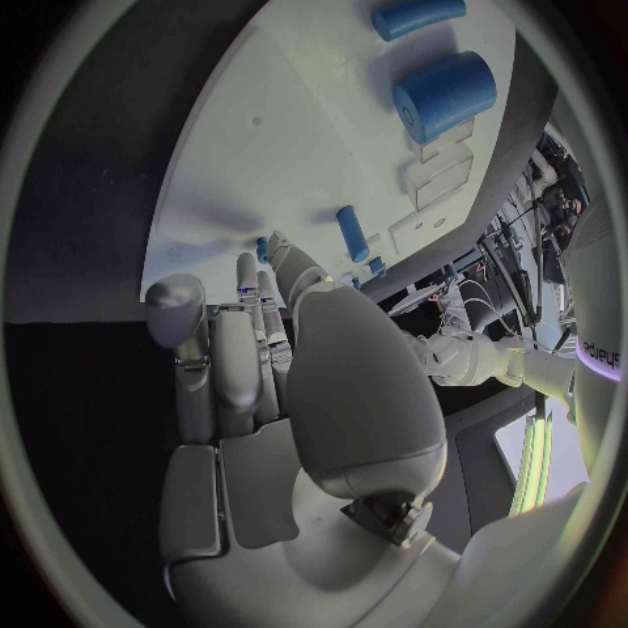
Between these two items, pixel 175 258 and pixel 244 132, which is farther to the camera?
pixel 175 258

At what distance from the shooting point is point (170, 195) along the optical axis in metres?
0.074

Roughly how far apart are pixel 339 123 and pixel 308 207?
58 millimetres

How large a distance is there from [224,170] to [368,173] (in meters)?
0.110

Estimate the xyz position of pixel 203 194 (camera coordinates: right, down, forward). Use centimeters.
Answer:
(-6.3, -5.7, 8.4)

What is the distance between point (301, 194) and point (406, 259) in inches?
12.90

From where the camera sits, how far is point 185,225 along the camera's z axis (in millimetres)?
96

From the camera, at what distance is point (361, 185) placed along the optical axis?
0.127 meters

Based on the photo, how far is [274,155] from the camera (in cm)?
8.3

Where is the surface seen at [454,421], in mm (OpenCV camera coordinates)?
(2486, 1486, 2182)

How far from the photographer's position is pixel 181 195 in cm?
7.8

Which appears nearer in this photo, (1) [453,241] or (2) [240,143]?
(2) [240,143]

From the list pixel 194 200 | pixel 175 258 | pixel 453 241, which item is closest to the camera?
pixel 194 200

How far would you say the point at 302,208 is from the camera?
0.130 m

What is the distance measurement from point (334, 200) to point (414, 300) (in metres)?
1.799

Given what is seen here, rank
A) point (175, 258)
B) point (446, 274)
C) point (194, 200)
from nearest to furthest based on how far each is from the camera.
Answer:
point (194, 200), point (175, 258), point (446, 274)

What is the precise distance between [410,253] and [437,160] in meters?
0.228

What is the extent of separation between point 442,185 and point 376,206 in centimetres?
7.6

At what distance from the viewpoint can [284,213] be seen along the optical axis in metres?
0.127

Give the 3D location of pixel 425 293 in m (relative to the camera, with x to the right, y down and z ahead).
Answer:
(1.108, -0.151, 1.457)

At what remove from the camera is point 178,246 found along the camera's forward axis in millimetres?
123

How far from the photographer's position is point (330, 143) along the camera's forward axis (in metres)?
0.088

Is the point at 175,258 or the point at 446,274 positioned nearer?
the point at 175,258
